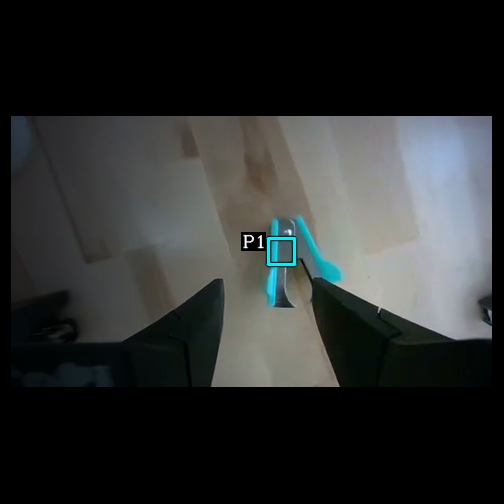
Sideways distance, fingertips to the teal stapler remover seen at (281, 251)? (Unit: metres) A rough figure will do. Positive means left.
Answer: -0.01
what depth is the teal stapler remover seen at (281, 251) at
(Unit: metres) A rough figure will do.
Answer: 0.16
